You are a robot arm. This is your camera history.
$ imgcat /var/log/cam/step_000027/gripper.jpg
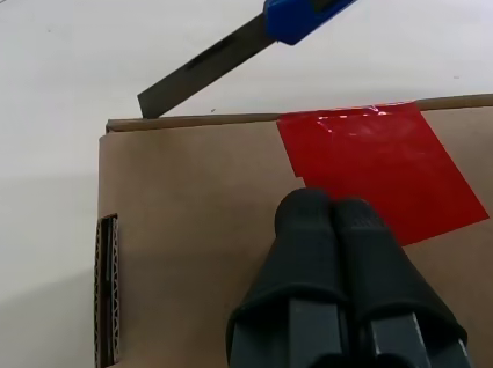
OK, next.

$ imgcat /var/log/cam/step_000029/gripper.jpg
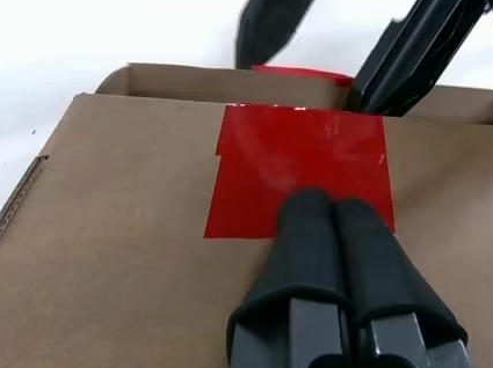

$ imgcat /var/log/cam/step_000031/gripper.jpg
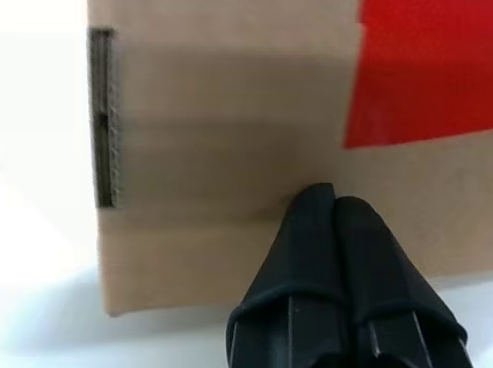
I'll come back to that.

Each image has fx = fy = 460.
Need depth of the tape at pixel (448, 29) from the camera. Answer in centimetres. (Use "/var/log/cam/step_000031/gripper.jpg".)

8.6 centimetres

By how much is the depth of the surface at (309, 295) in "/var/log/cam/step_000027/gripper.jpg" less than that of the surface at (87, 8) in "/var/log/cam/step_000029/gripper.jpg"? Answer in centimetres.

24.7 centimetres

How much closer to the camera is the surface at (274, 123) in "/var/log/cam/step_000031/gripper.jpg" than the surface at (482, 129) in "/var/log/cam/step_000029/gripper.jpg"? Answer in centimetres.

4.5 centimetres

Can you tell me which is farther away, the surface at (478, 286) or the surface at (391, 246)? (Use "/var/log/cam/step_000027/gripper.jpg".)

the surface at (478, 286)

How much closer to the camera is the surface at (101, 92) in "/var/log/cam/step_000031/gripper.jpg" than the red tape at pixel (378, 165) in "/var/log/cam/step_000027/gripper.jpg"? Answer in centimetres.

5.0 centimetres

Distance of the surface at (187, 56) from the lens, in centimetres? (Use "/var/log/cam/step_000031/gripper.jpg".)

7.8 centimetres

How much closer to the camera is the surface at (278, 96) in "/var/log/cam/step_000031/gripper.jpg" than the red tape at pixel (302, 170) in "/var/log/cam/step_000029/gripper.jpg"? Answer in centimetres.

3.9 centimetres

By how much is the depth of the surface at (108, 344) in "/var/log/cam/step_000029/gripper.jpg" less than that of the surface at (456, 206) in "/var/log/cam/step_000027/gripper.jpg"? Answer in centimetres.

2.6 centimetres

